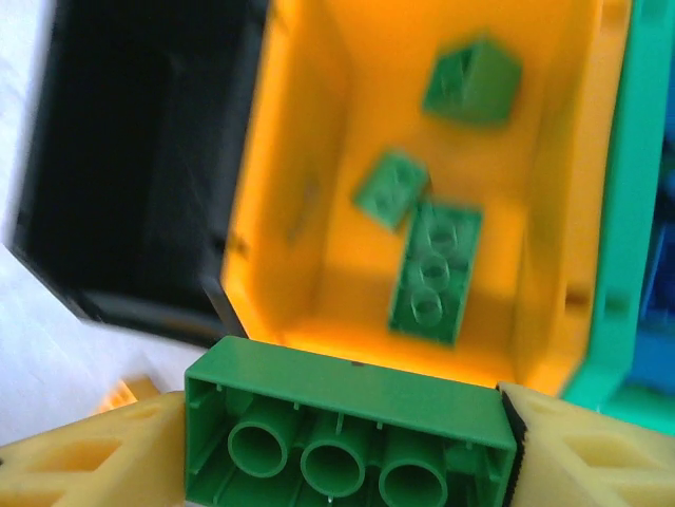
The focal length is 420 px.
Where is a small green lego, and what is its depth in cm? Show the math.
Position in the image: (390, 189)
Edge pixels: (371, 216), (413, 160)
Apparent size = sqrt((413 - 371)^2 + (216 - 160)^2) = 70 px
Real size: about 3.2 cm
Distance from the camera = focal length * real size / apparent size = 420 * 3.2 / 70 = 19.2 cm
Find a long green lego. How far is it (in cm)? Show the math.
Position in the image: (348, 392)
Edge pixels: (186, 421), (507, 421)
Apparent size = 507 - 186 = 321 px
Real size: about 6.2 cm
Distance from the camera = focal length * real size / apparent size = 420 * 6.2 / 321 = 8.1 cm
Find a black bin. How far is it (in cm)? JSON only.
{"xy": [138, 158], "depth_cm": 24.8}
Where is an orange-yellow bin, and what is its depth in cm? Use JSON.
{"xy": [286, 158], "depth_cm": 16.7}
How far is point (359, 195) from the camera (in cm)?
19.6
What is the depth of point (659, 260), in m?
0.146
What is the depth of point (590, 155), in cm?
12.4
